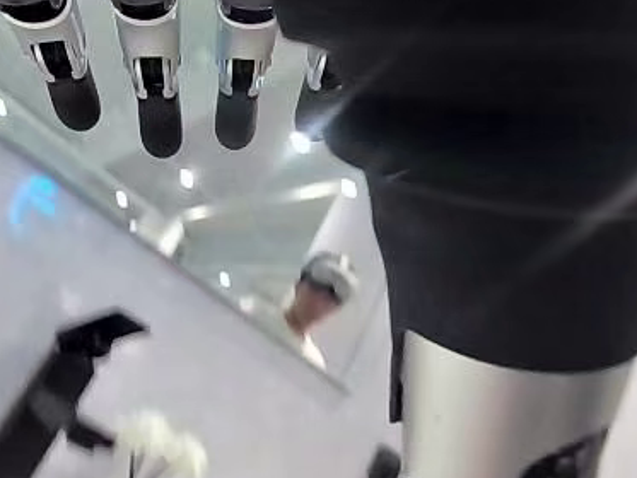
| measured depth of the spot at pixel column 634, row 238 | 82mm |
| measured depth of the spot at pixel column 492, row 332 | 103mm |
| measured depth of the spot at pixel column 130, row 275 | 531mm |
| measured depth of the spot at pixel column 492, row 402 | 119mm |
| measured depth of the spot at pixel column 514, row 413 | 119mm |
| measured depth of the spot at pixel column 226, row 396 | 604mm |
